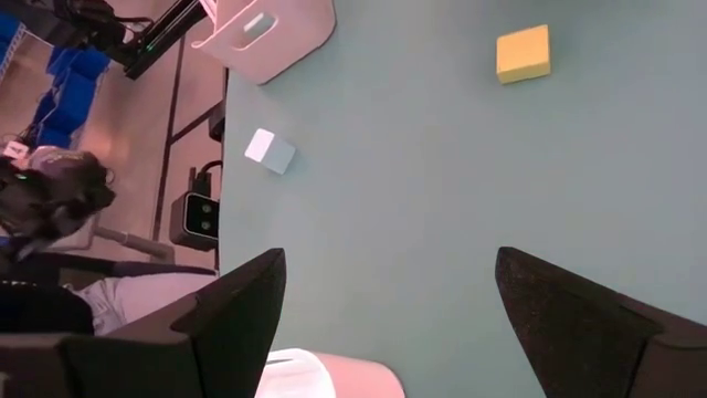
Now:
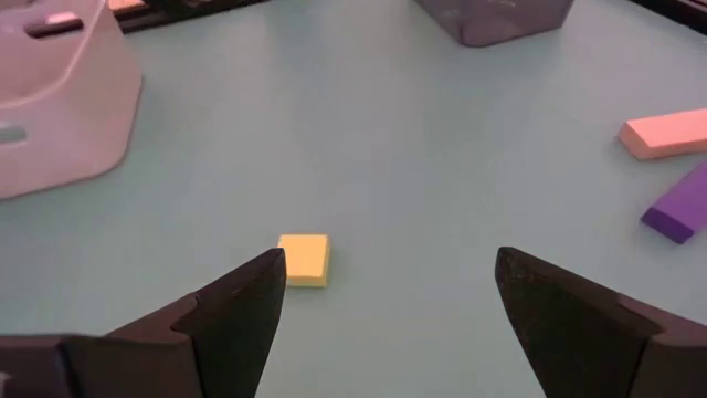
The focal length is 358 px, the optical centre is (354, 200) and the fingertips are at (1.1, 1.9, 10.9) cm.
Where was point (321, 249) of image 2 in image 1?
[544, 39]
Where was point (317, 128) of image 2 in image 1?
out of view
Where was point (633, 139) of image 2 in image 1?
out of view
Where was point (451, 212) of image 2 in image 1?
out of view
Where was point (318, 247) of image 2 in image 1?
[541, 37]
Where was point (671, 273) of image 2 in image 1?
out of view
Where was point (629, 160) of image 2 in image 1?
out of view
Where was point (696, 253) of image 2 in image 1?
out of view
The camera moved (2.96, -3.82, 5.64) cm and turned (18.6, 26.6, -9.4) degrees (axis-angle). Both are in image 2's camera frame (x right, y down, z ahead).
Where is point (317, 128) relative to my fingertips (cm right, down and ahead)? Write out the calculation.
In image 1: out of view, so can't triangulate
Depth by eye ≈ 30.9 cm
Right of the camera = (x − centre x) × depth / focal length = (317 − 354) × 30.9 / 358 = -3.2 cm
Down from the camera = (y − centre y) × depth / focal length = (128 − 200) × 30.9 / 358 = -6.2 cm
Offset = (right, down, depth) − fingertips = (-3.2, -6.2, 30.9) − (1.1, 1.9, 10.9) = (-4.3, -8.1, 20.0) cm
Between the fingers? no
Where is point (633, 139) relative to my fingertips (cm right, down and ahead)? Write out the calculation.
In image 1: out of view, so can't triangulate
Depth by eye ≈ 24.9 cm
Right of the camera ≈ 19.7 cm
Down from the camera ≈ -4.3 cm
Offset = (right, down, depth) − fingertips = (19.7, -4.3, 24.9) − (1.1, 1.9, 10.9) = (18.6, -6.2, 14.0) cm
Between the fingers? no
